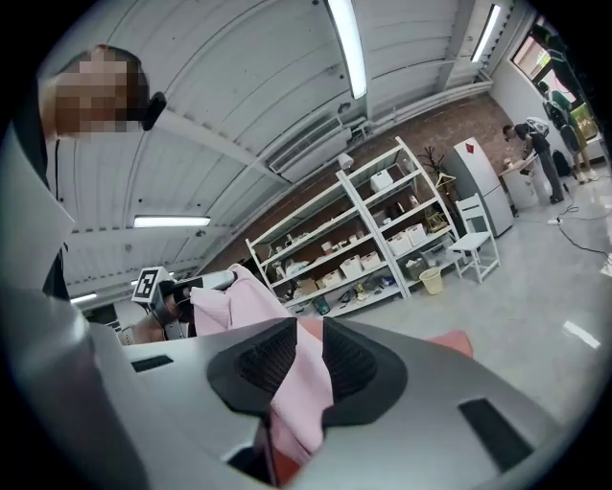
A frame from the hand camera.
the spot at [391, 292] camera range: 188.4 centimetres.
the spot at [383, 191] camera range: 183.3 centimetres.
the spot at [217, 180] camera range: 214.2 centimetres.
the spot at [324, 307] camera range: 243.8 centimetres.
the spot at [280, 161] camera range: 222.4 centimetres.
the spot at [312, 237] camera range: 242.3 centimetres.
